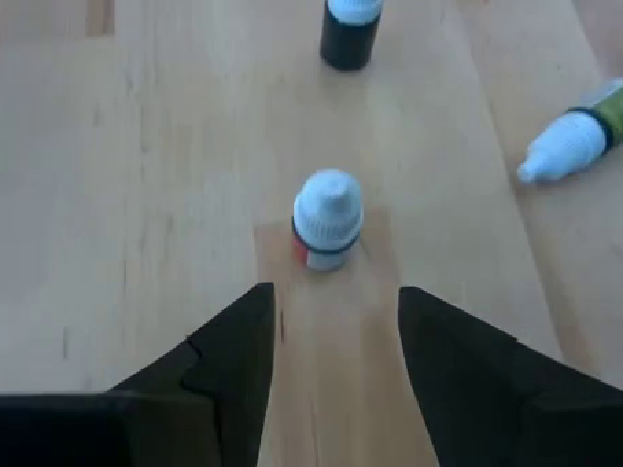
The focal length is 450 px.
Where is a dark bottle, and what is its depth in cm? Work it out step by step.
Location: (349, 17)
Edges: (324, 16), (378, 25)
Size in the image = √((378 - 324)² + (25 - 16)²) = 55 px
True size ≈ 1.8 cm
Distance from the camera = focal length × true size / size in the image = 450 × 1.8 / 55 = 14.7 cm
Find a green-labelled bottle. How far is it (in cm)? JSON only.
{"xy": [589, 128], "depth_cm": 13.6}
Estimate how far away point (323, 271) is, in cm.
13.6
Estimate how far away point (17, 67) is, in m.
0.158
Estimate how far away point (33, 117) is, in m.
0.152
